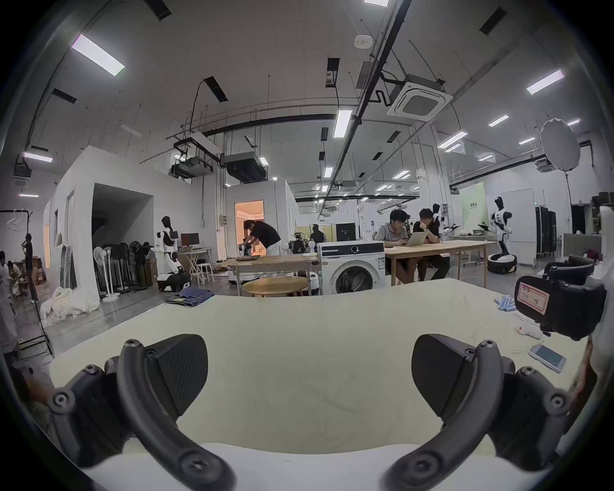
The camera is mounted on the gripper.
In camera coordinates, the spot at pixel column 176, row 143 has a depth of 11 ft.
The segment joining the spot at pixel column 403, row 385 and the spot at pixel column 176, row 143 has a length of 19 ft.
The direct distance between the spot at pixel column 306, row 199 and the spot at pixel column 345, row 118 works out to 18 ft.
